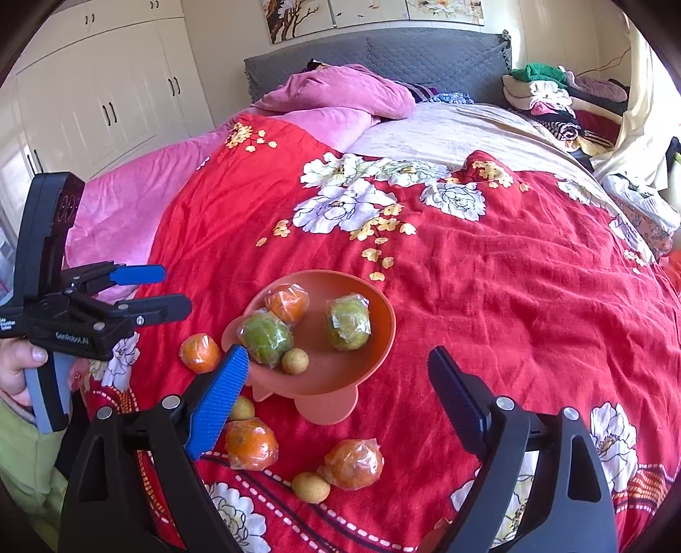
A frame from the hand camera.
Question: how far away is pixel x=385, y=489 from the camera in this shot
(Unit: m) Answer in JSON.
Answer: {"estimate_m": 0.134}

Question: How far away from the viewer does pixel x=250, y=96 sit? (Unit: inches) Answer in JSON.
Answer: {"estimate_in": 74.7}

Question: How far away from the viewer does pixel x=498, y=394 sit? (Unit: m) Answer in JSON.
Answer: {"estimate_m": 0.152}

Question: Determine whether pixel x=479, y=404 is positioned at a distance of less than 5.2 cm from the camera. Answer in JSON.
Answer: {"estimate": false}

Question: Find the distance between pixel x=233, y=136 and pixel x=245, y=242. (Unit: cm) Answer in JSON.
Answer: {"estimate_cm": 26.9}

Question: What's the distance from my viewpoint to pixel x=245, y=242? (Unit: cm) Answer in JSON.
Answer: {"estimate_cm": 36.8}

